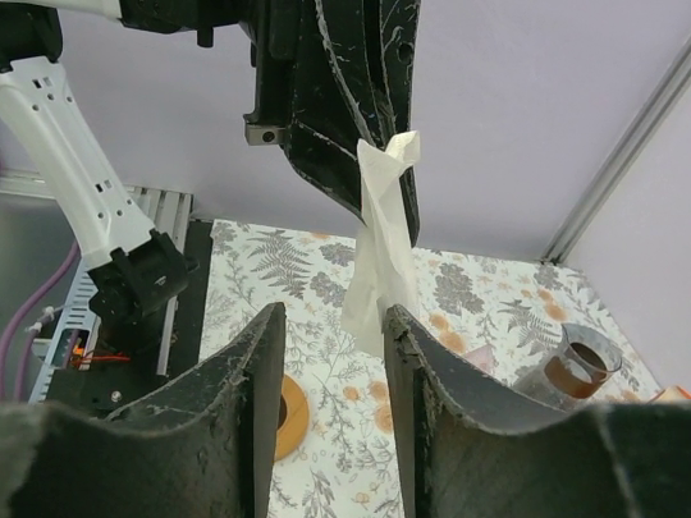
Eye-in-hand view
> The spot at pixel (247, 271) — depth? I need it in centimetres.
From where the picture was taken, the spot at pixel (247, 271) is about 73.5 cm away.
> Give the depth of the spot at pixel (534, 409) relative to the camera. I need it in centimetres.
The range from the camera to the spot at pixel (534, 409) is 7.4 cm.
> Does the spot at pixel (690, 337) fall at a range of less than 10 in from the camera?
no
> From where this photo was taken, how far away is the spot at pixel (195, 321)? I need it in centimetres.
Along the camera's viewing axis, the spot at pixel (195, 321) is 64.2 cm out.
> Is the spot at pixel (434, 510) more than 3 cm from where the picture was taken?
yes
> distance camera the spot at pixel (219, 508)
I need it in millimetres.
The spot at pixel (219, 508) appears at a camera distance of 67 mm.
